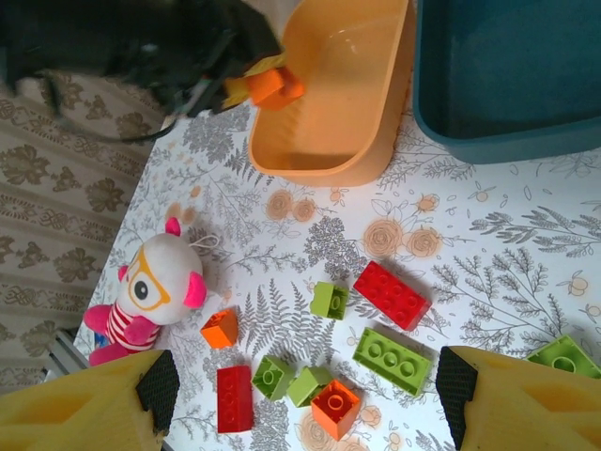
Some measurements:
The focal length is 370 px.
Query: For moving the orange tub at (349,47) to the small green brick at (312,381), state the direction in the image: up or down.
Result: Down.
Query: The spot occupied by the small green brick at (312,381) is where the light green lego at (331,298) needs to end up; what move in the camera's left/right, up/down and forward/back directions gets it there? Measure in inches.
Result: 0.7 inches left; 2.8 inches down; 0.7 inches back.
Query: Would you say the small green brick at (312,381) is wider than 0.4 inches? Answer yes or no.
Result: Yes.
